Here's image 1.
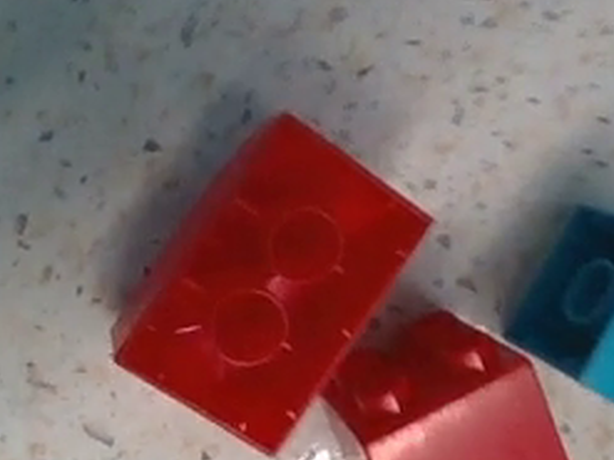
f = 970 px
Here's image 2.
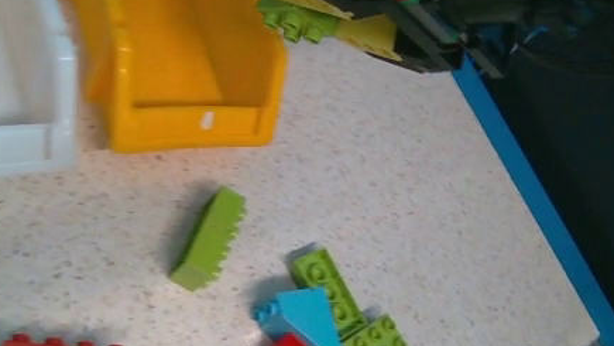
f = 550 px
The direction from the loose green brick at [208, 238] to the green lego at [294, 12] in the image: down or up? Up.
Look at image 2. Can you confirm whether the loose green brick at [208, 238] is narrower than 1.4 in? Yes.
